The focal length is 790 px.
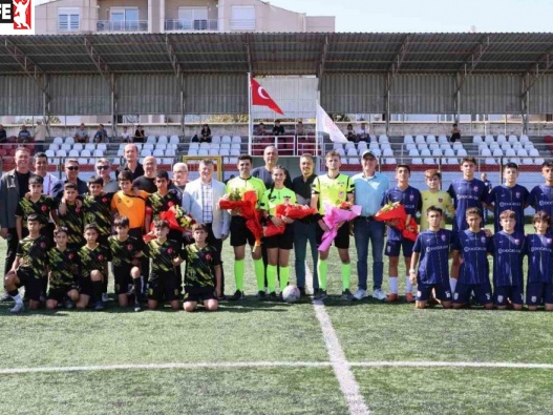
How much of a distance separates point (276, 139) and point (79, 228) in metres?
17.8

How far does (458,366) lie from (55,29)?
55311mm

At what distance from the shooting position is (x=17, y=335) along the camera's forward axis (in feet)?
23.4

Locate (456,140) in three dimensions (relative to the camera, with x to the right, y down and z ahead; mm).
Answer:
(6240, -2323, 27547)

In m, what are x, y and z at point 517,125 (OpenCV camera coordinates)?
(10.39, -3.53, 34.36)

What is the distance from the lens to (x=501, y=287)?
8461 millimetres

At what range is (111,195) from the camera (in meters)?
8.90

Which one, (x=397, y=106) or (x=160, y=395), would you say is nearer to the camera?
(x=160, y=395)

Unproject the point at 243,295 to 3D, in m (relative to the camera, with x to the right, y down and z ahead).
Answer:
(-0.38, 1.04, 9.35)

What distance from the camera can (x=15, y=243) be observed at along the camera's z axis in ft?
29.8

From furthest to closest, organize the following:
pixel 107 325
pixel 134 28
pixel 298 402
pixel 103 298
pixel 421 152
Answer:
pixel 134 28 → pixel 421 152 → pixel 103 298 → pixel 107 325 → pixel 298 402

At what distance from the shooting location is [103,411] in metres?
4.81

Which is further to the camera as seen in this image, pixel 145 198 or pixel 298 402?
pixel 145 198

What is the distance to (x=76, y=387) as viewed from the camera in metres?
5.36

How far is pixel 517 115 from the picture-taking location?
31627 mm

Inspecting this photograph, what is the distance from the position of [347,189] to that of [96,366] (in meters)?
3.97

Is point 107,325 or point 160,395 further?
point 107,325

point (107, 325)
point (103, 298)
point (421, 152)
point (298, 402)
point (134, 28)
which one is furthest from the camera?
point (134, 28)

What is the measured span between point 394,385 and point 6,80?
29171 mm

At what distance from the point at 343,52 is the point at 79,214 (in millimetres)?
20288

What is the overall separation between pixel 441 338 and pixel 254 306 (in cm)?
237

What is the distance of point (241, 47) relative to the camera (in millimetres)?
27404

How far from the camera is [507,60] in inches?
1139
